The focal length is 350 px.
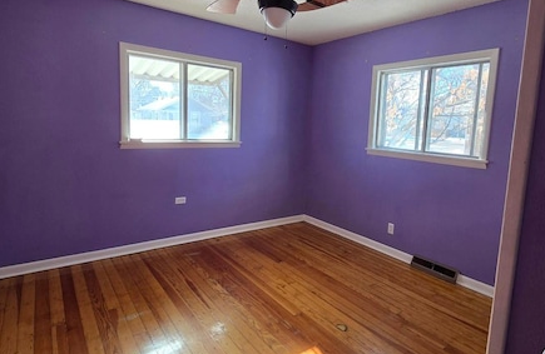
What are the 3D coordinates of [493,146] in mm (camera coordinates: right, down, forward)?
(1854, -247, 2847)

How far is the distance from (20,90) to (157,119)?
1134 mm

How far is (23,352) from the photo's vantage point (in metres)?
2.07

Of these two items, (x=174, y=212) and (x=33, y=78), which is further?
(x=174, y=212)

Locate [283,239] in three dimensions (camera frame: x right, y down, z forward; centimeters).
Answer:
(15, 77, 417)

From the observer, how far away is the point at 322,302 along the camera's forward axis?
8.82ft

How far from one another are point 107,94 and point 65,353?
2257 mm

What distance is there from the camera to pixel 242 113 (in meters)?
4.25

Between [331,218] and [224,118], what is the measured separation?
185 cm

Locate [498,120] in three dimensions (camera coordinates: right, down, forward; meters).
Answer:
(1.86, -0.46, 2.81)

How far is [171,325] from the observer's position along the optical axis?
93.0 inches

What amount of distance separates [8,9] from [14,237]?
5.98 ft

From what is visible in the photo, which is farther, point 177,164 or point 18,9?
point 177,164

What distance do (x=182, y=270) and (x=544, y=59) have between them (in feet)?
10.2

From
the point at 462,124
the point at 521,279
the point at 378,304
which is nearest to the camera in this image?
the point at 521,279

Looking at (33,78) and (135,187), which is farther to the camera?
(135,187)

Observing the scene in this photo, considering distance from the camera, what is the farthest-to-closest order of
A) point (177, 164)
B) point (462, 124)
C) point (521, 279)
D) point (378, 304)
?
point (177, 164) → point (462, 124) → point (378, 304) → point (521, 279)

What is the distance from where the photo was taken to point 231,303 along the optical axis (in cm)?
266

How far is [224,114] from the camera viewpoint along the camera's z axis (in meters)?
4.23

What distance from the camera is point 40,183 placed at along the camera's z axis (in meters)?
3.16

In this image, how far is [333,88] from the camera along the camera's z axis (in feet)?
14.6

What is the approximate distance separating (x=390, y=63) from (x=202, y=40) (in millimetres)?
1999

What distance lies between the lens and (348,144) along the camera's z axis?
425 centimetres
